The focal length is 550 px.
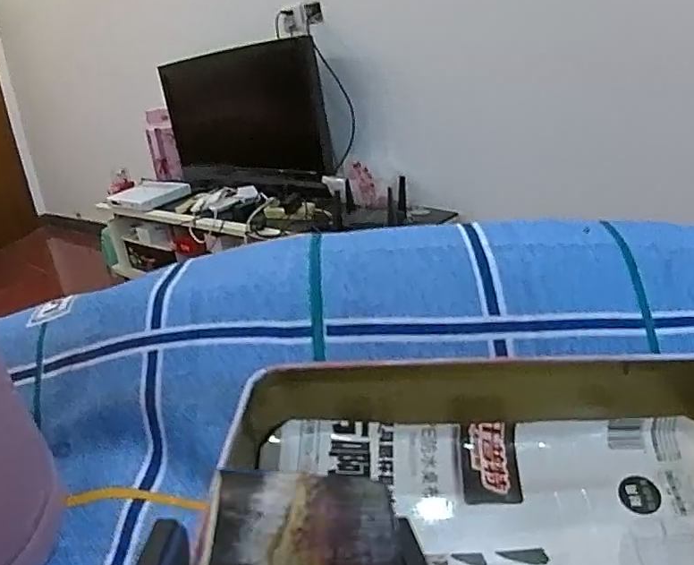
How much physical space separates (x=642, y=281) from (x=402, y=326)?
0.409ft

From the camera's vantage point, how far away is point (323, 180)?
1.59 meters

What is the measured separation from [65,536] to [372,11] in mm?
1579

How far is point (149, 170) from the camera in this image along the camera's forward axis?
8.423 ft

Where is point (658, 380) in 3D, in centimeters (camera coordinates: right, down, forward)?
(12.6, 3.3, 19.3)

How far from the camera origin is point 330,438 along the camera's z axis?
0.20m

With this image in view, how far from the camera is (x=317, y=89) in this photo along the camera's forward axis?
1575 millimetres

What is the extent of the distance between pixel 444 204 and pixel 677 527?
1458 millimetres

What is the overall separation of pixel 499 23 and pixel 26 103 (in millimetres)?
3371

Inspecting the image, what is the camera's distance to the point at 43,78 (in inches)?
117.40

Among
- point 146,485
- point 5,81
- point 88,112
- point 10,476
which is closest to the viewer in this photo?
point 10,476

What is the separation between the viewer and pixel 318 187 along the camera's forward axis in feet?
5.30

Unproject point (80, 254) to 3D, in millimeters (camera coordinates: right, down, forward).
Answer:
(-1581, -219, 3029)

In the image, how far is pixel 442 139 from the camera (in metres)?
1.50

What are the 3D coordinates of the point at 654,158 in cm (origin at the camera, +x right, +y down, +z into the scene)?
(72.3, -32.3, 113.1)

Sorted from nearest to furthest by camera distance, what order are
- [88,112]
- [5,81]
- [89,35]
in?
[89,35] < [88,112] < [5,81]

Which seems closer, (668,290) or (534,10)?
(668,290)

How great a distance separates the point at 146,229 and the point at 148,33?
914 mm

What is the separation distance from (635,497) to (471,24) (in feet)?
4.51

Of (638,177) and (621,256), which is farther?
(638,177)

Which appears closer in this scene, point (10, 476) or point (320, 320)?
point (10, 476)

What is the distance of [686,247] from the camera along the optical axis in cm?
25.2

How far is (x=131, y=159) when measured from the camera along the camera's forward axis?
104.32 inches
